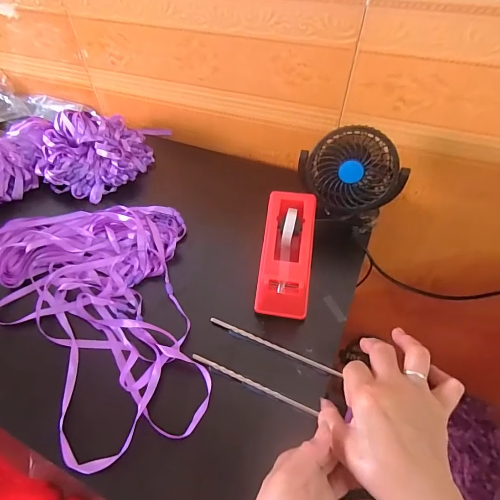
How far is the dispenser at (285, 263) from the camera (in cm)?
44.0
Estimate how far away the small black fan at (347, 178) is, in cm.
45.8
